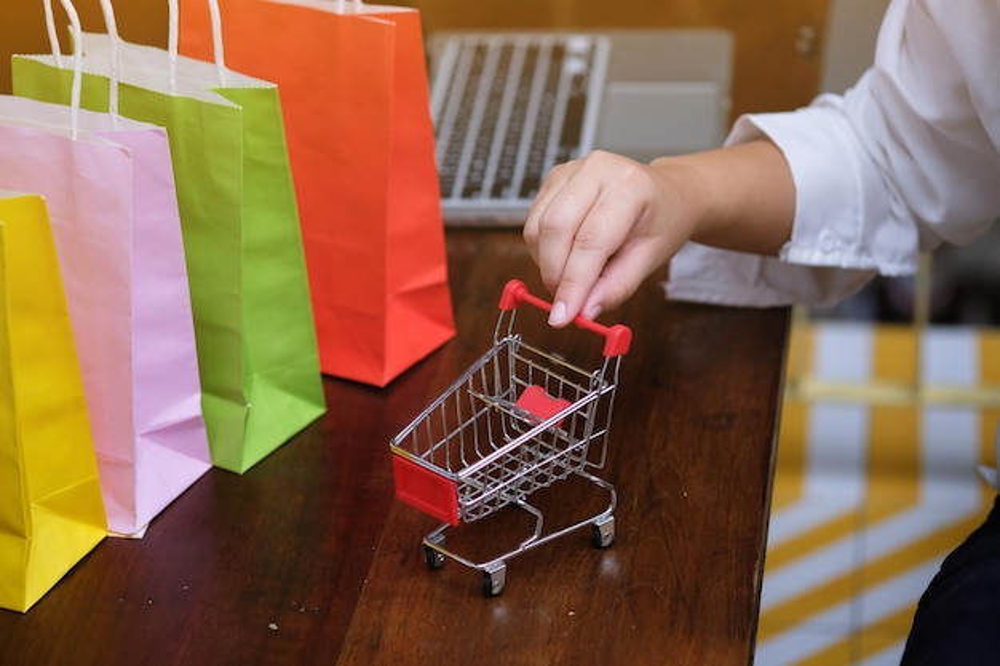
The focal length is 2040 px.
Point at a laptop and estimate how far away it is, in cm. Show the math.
Position in the image: (566, 106)
Opposite edges: (435, 138), (729, 67)
Apparent size = √((729 - 435)² + (138 - 67)²) = 302 px
Physical size ≈ 20.7 cm
Distance from the camera = focal length · physical size / apparent size = 2040 · 20.7 / 302 = 139.8 cm
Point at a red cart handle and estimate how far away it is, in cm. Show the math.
Position in the image: (609, 333)
Opposite edges: (503, 289), (630, 344)
Apparent size = √((630 - 503)² + (344 - 289)²) = 138 px
Physical size ≈ 6.6 cm
Distance from the camera = focal length · physical size / apparent size = 2040 · 6.6 / 138 = 97.6 cm
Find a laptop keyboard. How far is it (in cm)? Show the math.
Position in the image: (511, 115)
Opposite edges: (444, 214), (571, 34)
Apparent size = √((571 - 444)² + (214 - 34)²) = 220 px
Physical size ≈ 14.9 cm
Distance from the camera = focal length · physical size / apparent size = 2040 · 14.9 / 220 = 138.2 cm
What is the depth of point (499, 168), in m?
1.320
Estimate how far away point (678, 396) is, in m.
1.130
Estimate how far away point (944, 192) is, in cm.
115.4
